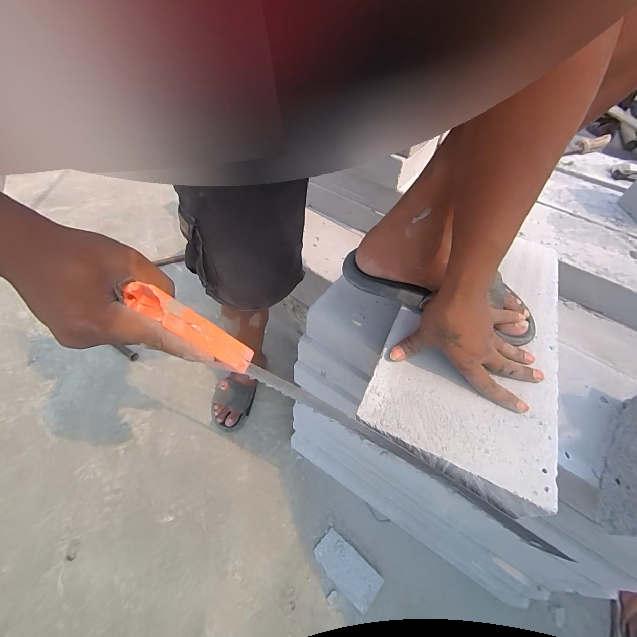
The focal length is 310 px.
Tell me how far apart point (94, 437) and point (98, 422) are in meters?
0.043

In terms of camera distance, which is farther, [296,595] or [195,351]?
[296,595]

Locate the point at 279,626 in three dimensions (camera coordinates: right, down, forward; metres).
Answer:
(-0.083, 0.651, 0.662)

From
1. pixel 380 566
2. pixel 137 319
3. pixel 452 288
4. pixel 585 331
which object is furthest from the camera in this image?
pixel 380 566

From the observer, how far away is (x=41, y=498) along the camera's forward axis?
0.787m

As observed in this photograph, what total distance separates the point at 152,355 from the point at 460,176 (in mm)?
1066

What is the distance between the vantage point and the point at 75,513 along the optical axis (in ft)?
2.533

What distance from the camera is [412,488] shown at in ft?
2.205

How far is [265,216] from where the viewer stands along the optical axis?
0.482m

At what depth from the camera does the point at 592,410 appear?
0.435m

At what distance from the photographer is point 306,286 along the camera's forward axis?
0.822 meters

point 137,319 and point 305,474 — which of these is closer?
point 137,319

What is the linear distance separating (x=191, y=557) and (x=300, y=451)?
33.7 centimetres

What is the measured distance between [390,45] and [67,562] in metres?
1.111

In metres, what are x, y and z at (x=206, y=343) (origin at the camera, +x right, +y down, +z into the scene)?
(-0.090, 0.020, 0.251)

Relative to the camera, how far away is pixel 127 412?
933 mm

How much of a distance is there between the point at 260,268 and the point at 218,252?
7.2 centimetres

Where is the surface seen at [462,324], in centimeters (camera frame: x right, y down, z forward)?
(13.8, 0.6, 29.8)

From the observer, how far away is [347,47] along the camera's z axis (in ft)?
0.959

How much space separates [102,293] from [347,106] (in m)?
0.287

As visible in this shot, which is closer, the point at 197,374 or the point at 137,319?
the point at 137,319

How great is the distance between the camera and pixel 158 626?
657 mm

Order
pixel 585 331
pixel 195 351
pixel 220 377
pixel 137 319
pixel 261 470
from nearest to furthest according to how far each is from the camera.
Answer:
pixel 137 319, pixel 195 351, pixel 585 331, pixel 261 470, pixel 220 377
